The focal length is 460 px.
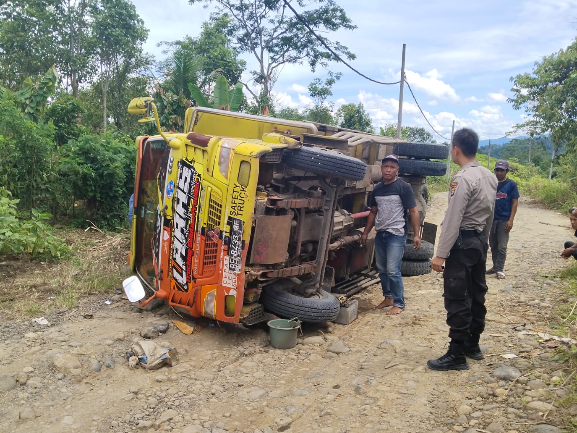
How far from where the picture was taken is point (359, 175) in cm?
439

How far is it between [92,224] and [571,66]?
15000 mm

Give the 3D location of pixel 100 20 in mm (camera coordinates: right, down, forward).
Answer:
(-7948, -8281, 19125)

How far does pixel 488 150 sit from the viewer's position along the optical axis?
4053 centimetres

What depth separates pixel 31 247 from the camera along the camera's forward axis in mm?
6223

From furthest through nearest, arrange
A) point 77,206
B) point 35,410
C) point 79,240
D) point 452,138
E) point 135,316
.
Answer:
point 77,206, point 79,240, point 135,316, point 452,138, point 35,410

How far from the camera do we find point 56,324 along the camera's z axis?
4561 mm

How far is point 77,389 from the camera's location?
3.41 metres

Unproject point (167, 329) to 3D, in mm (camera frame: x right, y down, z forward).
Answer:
(-1191, 1112, 4451)

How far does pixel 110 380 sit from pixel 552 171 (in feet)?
85.2

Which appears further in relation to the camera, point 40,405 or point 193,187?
point 193,187

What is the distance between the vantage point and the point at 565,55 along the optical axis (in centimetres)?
1491

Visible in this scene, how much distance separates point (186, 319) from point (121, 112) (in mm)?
18894

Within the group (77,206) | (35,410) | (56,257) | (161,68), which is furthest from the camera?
(161,68)

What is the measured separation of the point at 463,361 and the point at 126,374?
8.67ft

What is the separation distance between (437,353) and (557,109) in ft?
45.7

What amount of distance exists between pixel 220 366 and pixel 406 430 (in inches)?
68.3

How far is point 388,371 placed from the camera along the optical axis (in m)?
3.63

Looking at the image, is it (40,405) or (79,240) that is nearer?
(40,405)

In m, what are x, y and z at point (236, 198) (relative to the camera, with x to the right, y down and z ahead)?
(-0.45, -0.15, 3.98)

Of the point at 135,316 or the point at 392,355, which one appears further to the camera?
the point at 135,316

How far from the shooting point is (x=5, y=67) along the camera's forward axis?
19151 millimetres

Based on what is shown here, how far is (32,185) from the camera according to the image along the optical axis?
7.96 metres
